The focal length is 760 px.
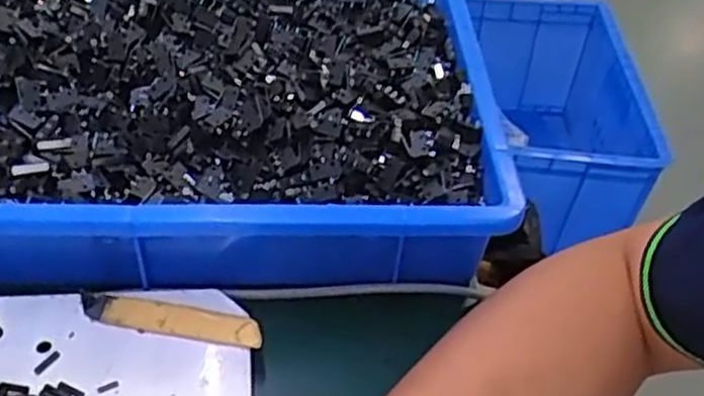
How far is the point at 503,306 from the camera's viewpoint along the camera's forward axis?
0.381 meters

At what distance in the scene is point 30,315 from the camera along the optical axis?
422mm

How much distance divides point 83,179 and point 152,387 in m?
0.127

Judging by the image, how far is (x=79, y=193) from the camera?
0.428 m

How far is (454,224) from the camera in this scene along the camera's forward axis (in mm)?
410

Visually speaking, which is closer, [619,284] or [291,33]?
[619,284]

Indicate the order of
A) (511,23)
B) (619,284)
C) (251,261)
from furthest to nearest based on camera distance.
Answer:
(511,23) > (251,261) > (619,284)

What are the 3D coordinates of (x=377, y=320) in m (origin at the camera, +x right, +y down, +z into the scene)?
(0.015, 0.072, 0.446)

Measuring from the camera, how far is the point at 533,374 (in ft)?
1.187

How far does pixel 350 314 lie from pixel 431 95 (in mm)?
153

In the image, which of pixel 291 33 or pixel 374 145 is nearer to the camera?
pixel 374 145

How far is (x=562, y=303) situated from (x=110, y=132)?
0.935 ft

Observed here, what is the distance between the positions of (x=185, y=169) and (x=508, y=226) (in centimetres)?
19.6

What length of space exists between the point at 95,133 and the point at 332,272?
16.9cm

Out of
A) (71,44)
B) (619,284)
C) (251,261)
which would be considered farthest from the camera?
(71,44)

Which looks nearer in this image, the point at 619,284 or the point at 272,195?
the point at 619,284

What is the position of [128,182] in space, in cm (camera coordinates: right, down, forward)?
(-13.1, -0.9, 44.3)

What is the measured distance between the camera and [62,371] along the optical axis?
1.296 ft

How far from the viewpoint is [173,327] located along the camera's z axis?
1.370 feet

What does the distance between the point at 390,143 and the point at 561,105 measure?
941mm

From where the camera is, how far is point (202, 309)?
42.9 cm

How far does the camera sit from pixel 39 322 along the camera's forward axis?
41.8cm

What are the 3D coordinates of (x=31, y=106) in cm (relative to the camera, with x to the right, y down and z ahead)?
(-20.1, -5.7, 47.1)
